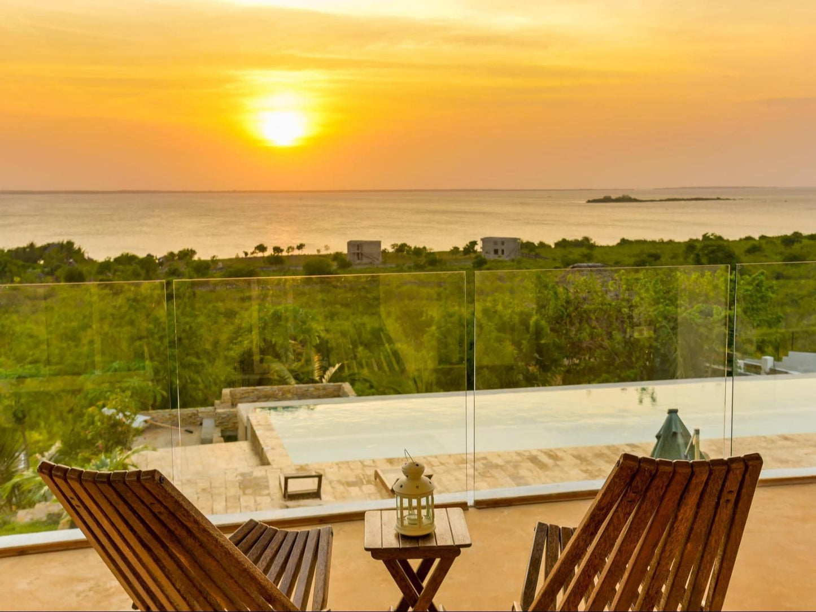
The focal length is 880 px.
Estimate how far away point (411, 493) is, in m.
2.531
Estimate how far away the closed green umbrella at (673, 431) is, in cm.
416.4
